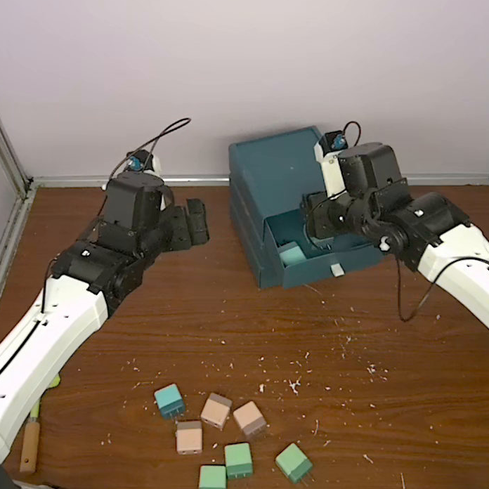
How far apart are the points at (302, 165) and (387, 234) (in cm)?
40.9
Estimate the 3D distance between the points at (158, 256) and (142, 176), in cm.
11.1
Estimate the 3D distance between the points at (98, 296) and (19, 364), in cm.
10.2
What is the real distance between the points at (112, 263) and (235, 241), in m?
0.580
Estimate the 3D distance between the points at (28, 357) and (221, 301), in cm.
57.9
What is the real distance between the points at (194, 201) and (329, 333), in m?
0.420
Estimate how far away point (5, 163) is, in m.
1.193
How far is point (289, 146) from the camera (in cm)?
99.0
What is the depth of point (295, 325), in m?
0.991
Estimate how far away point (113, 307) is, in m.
0.570
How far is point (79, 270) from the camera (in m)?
0.551
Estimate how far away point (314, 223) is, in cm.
72.4
